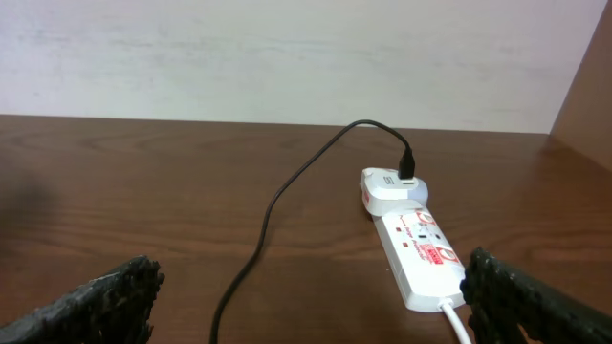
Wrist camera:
estimated depth of the spot at [54, 290]: 27.4 cm.
the spot at [35, 59] vs the spot at [326, 185] farther: The spot at [35, 59].
shallower of the spot at [65, 310] and the spot at [542, 234]: The spot at [65, 310].
